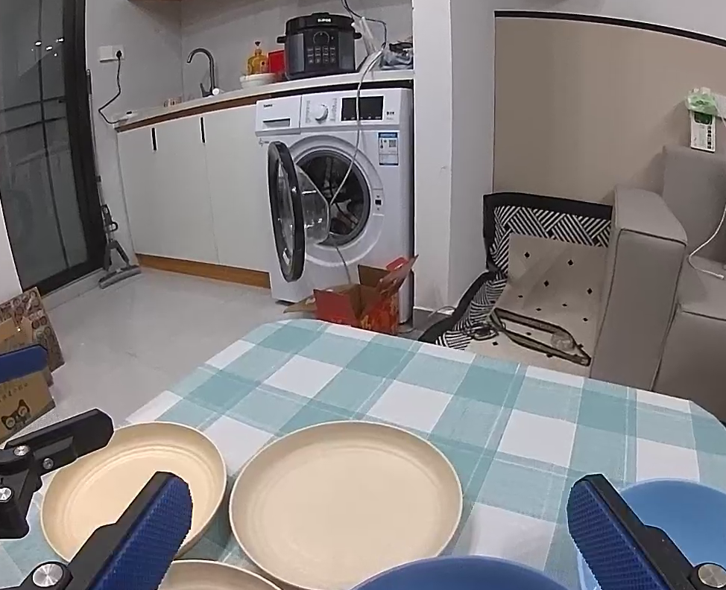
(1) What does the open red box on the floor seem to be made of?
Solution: It seems to be made of cardboard.
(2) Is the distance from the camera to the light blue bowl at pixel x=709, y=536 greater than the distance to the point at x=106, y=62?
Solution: no
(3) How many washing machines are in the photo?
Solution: There is one washing machine.
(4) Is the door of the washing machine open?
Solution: Yes, the washing machine's round door is open.
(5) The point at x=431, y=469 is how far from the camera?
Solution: approx. 39.4 centimeters
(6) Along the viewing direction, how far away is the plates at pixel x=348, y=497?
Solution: approx. 38.4 centimeters
